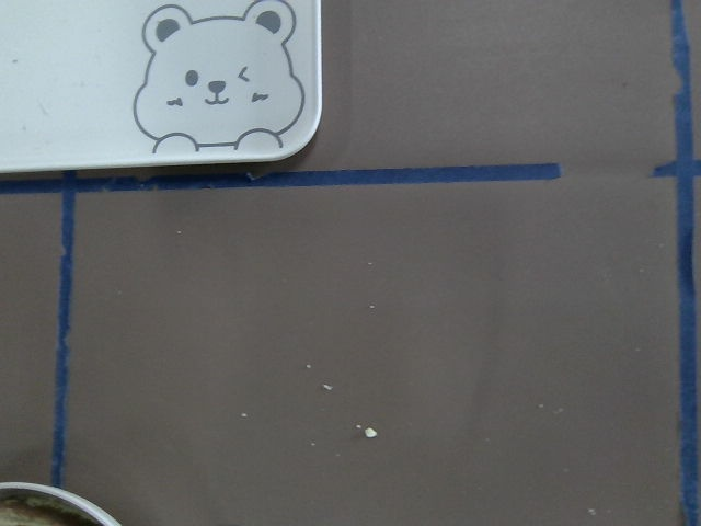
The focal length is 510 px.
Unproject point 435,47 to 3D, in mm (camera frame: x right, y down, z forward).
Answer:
(54, -138, 327)

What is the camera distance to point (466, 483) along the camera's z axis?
0.31 m

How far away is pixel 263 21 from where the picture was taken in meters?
0.34

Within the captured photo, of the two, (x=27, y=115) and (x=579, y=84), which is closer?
(x=579, y=84)

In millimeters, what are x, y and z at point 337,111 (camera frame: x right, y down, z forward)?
(-9, -98, 332)

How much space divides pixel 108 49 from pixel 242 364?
23.6 cm

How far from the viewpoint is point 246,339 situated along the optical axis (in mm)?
331

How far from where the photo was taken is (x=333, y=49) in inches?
13.16

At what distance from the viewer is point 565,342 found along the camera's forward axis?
309mm

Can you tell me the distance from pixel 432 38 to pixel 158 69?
18.5 centimetres

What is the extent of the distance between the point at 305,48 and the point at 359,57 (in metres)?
0.04

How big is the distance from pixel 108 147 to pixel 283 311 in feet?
0.54

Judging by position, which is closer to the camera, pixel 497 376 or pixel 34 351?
pixel 497 376

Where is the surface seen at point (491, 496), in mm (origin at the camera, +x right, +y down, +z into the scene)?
(85, 144, 310)

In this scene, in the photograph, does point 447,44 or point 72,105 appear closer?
point 447,44

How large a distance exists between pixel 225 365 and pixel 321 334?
2.64 inches

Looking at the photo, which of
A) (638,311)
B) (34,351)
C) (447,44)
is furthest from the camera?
(34,351)

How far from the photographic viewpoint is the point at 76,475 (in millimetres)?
339

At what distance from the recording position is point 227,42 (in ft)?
1.12

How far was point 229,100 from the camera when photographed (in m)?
0.34

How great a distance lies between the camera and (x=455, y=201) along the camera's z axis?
321 millimetres

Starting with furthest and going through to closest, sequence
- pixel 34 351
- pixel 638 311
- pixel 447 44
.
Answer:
pixel 34 351
pixel 447 44
pixel 638 311

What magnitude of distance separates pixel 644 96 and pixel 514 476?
0.807ft
